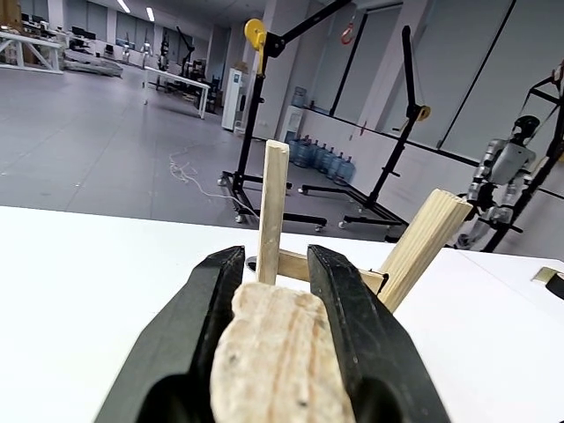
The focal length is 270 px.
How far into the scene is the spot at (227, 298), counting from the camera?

Around 2.8 inches.

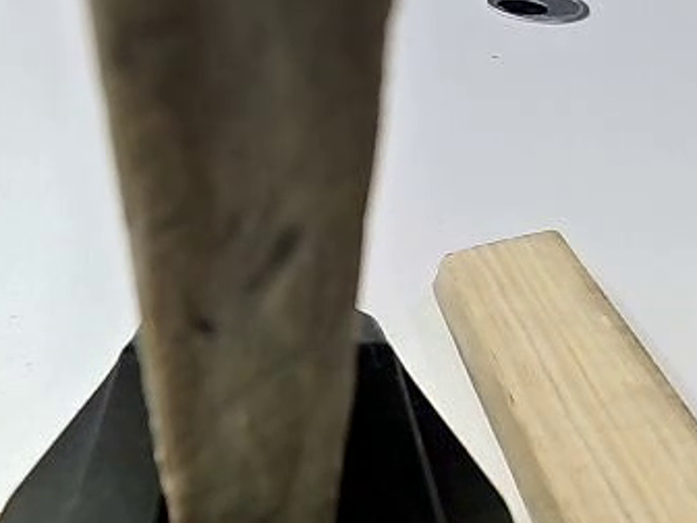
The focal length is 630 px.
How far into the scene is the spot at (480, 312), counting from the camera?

Around 6.0 inches.

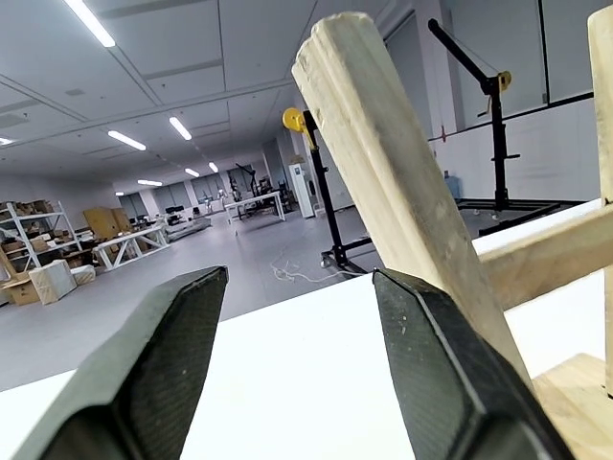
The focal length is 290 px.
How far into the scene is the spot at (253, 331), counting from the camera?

Around 15.9 inches.

